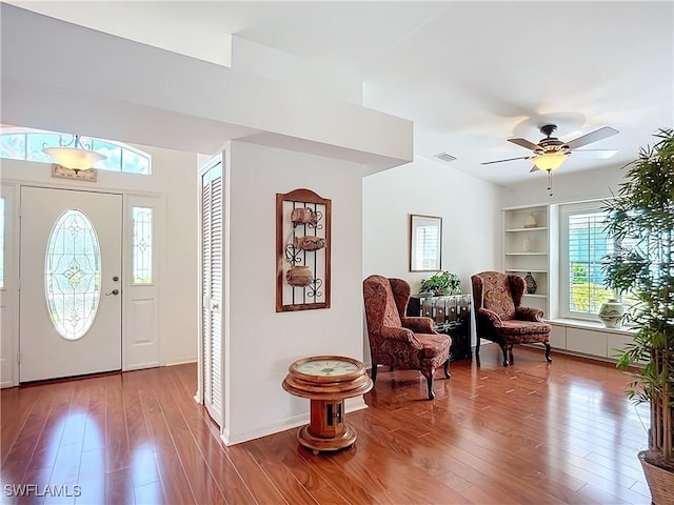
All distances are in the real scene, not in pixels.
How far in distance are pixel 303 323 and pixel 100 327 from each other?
2742mm

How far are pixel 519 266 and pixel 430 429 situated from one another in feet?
13.7

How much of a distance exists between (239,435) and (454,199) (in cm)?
441

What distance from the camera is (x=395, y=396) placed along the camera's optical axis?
369 centimetres

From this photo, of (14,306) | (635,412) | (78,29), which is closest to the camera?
(78,29)

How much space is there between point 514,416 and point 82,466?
10.6ft

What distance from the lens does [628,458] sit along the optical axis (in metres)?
2.51

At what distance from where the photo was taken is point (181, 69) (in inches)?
89.3

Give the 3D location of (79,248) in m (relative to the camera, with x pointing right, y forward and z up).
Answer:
(-2.89, 4.22, 0.04)

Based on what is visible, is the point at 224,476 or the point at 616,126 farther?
the point at 616,126

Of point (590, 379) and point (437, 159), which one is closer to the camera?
point (590, 379)

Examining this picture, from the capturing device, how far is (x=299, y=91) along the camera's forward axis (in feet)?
8.89

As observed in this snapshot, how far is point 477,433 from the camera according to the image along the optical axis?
9.37 feet

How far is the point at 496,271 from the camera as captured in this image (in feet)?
19.8

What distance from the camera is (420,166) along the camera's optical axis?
5.32m

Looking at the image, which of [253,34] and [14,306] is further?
[14,306]

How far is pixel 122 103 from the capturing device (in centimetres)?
211

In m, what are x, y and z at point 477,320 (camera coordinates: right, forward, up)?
(1.89, 5.07, -0.92)

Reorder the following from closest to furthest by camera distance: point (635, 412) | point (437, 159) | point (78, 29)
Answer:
point (78, 29) < point (635, 412) < point (437, 159)

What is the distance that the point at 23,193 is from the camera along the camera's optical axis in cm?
393

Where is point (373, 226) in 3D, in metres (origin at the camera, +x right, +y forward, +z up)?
(0.46, 4.81, 0.33)

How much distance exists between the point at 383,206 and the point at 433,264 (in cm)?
118

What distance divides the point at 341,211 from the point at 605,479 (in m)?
2.55
